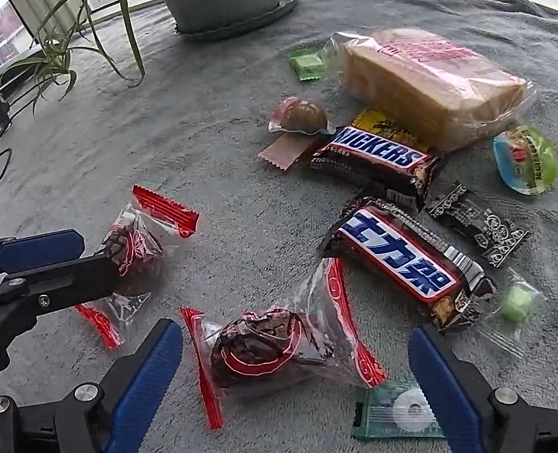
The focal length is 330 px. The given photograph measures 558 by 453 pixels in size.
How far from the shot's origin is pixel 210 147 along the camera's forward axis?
216mm

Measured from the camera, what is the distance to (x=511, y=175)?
139mm

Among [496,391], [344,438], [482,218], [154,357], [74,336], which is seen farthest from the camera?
[74,336]

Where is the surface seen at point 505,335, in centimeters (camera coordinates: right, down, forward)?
(9.8, 4.7, 11.4)

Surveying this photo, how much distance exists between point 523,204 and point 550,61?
7.44 inches

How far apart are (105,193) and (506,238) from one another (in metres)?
0.254

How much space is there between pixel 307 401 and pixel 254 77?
23.3 cm

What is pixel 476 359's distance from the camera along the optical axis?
113 millimetres

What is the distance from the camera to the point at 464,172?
159 millimetres

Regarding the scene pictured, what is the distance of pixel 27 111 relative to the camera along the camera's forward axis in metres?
0.399

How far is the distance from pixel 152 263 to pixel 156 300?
2.1 cm

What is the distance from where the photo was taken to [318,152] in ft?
0.577

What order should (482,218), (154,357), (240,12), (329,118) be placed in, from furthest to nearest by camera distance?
(240,12)
(329,118)
(482,218)
(154,357)

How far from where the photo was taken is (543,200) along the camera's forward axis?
139 millimetres

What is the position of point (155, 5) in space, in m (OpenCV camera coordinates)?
(-0.229, -0.405, 0.479)

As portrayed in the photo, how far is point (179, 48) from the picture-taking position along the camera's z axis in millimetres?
323

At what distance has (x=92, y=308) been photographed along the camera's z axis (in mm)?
153

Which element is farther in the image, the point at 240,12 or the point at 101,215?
the point at 240,12

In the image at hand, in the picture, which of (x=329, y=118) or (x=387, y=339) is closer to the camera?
(x=387, y=339)

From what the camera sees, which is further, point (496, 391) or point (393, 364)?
point (393, 364)

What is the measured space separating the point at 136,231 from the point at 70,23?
29.76 inches

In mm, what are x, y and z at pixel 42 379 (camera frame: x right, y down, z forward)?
(-152, 95, 155)

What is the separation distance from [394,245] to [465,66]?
0.385 ft
